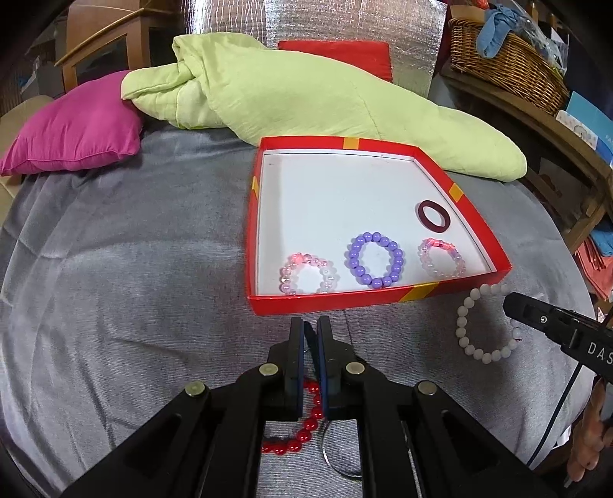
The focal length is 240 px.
### Estimate the distance between the camera and the green quilt at (306, 96).
Approximately 29.2 centimeters

### Please tell me the depth of point (443, 100) as seen from the camera.
Approximately 75.2 centimeters

### Given point (363, 305) and point (236, 130), return the one closer to the camera.
Point (363, 305)

### Next, the distance between the green quilt at (306, 96) and point (289, 413).
Approximately 37.8 centimeters

